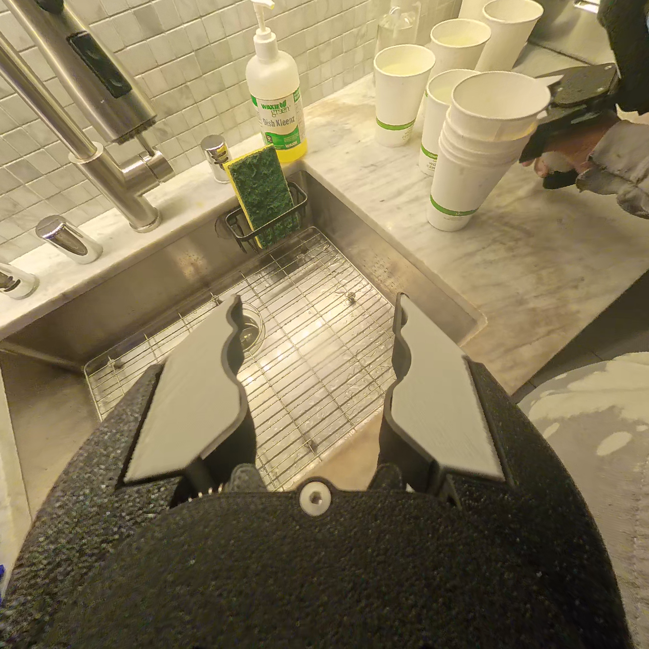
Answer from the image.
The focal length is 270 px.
* **distance camera to point (113, 527):** 5.1 cm
* **distance camera to point (110, 14):** 33.2 cm
* **point (173, 231) compared to point (491, 365), nearer:** point (491, 365)
* **distance point (491, 365) to point (110, 14):** 62.8 cm
* **farther from camera (point (283, 361) vs point (220, 390)):** point (283, 361)
* **range to point (570, 401):** 20.2 cm
* **point (283, 361) → point (570, 401) length:** 41.5 cm
